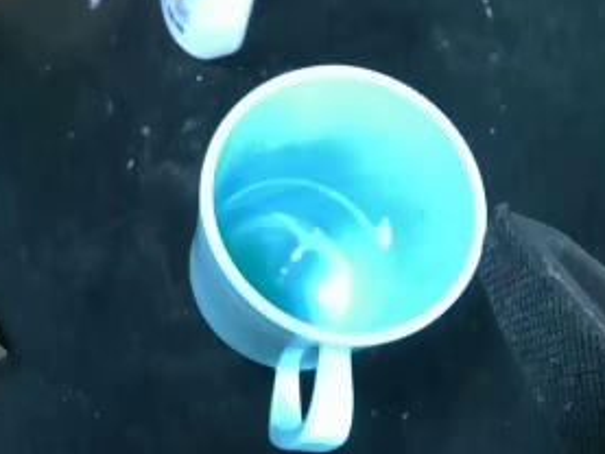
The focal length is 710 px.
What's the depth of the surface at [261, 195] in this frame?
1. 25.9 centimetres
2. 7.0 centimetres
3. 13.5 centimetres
1.
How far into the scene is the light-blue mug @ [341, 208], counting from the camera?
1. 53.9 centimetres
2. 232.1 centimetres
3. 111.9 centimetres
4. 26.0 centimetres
4.
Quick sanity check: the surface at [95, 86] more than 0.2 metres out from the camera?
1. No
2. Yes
2.
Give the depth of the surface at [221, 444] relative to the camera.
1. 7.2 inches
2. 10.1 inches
2.
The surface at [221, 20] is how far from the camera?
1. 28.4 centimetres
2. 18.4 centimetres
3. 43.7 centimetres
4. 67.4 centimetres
1.
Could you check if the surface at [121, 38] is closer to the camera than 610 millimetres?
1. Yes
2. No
1.
